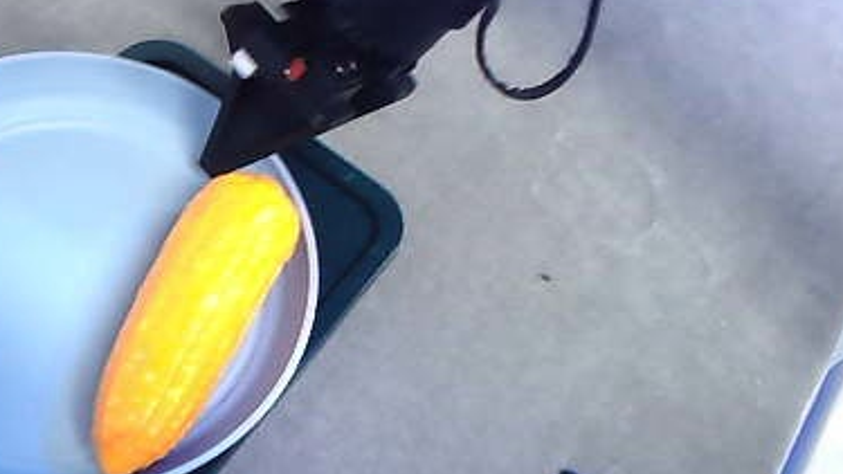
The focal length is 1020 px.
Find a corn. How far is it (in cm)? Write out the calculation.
Position in the image: (232, 241)
Edges: (103, 468), (267, 178)
Span in pixels = sqrt((267 - 103)**2 + (468 - 178)**2) = 333 px
Physical span ~ 14.0 cm
Distance from the camera = focal length * physical span / span in pixels = 1020 * 14.0 / 333 = 42.9 cm
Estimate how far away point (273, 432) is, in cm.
42.6
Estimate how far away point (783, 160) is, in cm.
53.7
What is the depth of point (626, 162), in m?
0.52
